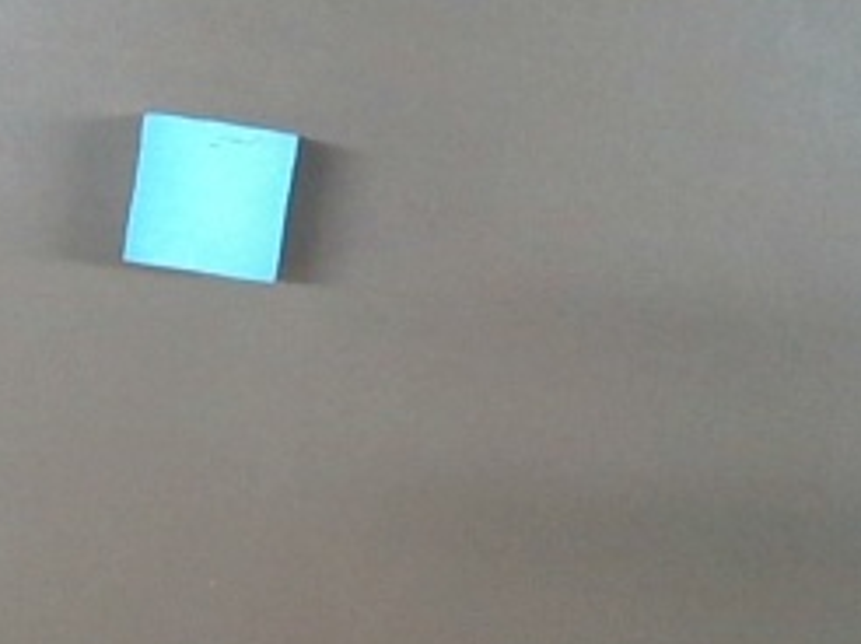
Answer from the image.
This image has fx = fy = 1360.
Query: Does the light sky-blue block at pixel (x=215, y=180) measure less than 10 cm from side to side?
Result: Yep
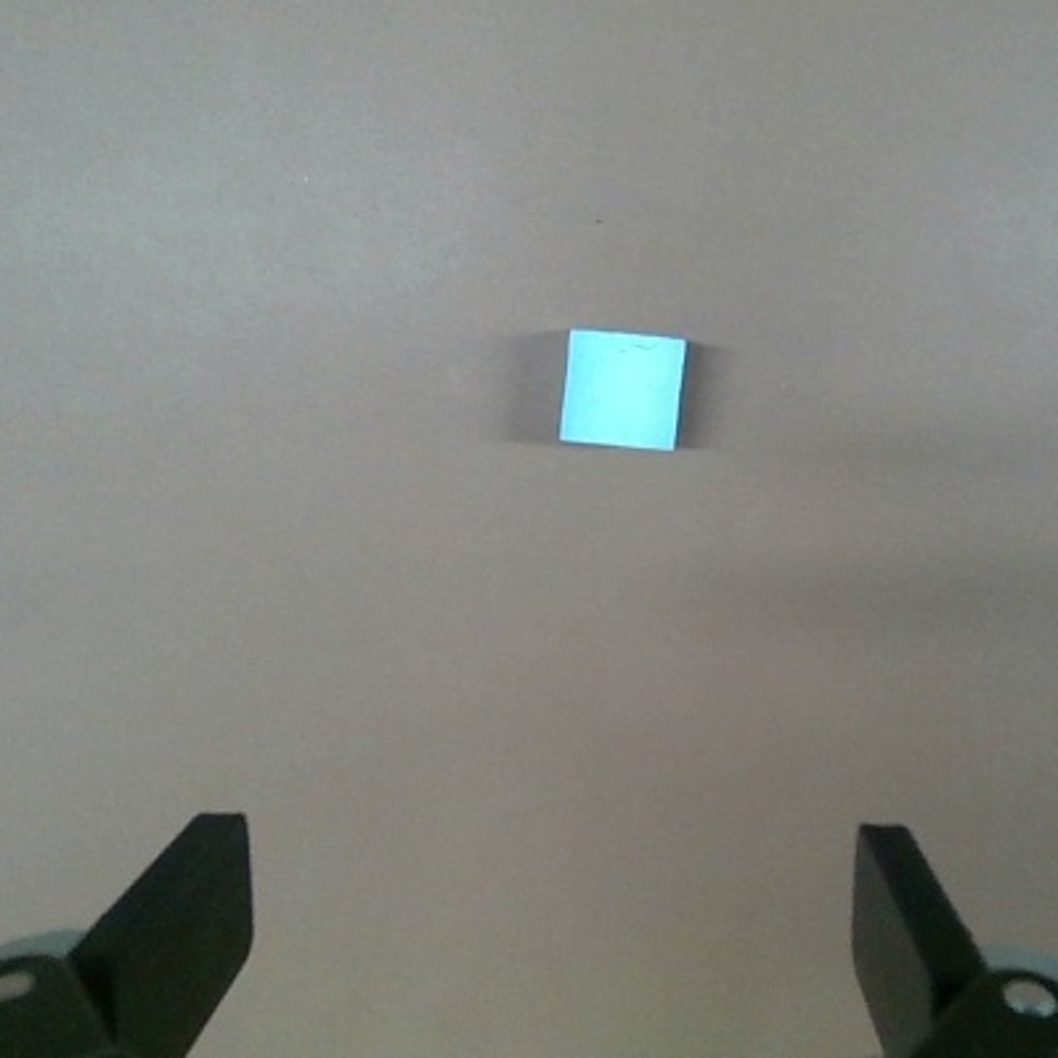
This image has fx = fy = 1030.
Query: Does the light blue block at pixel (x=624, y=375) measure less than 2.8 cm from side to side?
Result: Nope
